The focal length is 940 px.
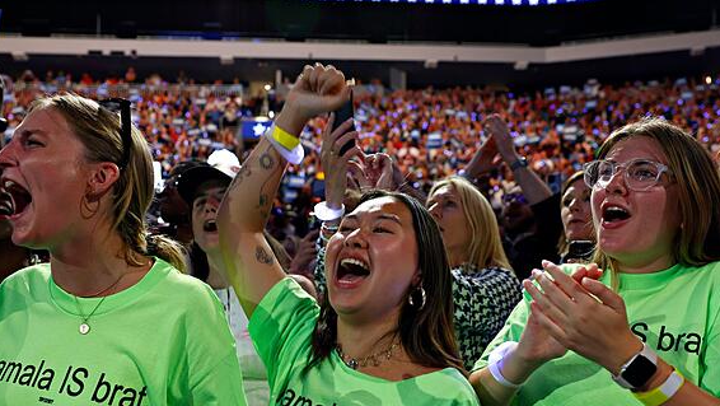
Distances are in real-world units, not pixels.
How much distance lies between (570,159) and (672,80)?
7447 mm

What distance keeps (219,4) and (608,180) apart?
2731 cm

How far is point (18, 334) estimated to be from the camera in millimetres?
2012

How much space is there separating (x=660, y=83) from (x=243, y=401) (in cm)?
2770

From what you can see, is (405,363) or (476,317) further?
(476,317)

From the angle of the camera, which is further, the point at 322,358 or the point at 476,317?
the point at 476,317

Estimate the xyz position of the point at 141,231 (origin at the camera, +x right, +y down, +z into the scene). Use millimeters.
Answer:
(-498, 64, 2151)

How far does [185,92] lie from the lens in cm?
2659

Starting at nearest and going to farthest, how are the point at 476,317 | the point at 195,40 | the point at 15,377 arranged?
the point at 15,377 → the point at 476,317 → the point at 195,40

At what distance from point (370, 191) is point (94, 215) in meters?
0.73

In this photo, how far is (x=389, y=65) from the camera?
2914 centimetres

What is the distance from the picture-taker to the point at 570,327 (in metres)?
1.76

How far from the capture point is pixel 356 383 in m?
2.07

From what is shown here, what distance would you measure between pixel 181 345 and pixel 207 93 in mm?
25320

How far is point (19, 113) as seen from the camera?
2163 centimetres

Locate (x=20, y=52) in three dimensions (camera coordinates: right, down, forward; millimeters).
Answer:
(-9709, -4298, 27011)

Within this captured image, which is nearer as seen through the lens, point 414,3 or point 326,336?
point 326,336

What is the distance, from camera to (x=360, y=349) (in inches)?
85.2

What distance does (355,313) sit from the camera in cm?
215

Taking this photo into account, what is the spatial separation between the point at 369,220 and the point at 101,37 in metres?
26.9

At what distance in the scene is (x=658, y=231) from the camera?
2.09 metres

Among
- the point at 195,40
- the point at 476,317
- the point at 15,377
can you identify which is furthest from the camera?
the point at 195,40

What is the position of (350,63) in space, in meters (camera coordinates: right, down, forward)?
(-0.29, -4.27, 28.76)
